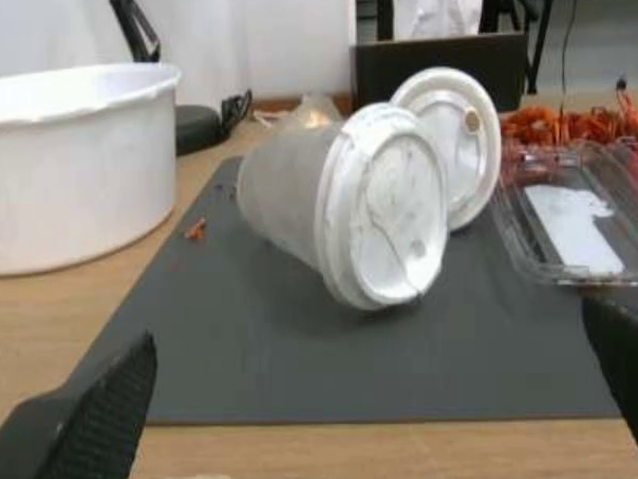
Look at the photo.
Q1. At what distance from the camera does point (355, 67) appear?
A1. 689 mm

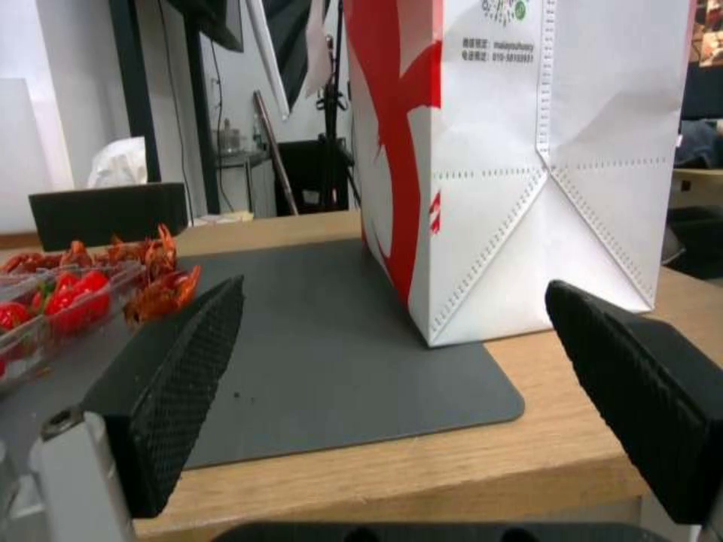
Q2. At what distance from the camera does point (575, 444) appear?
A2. 181 mm

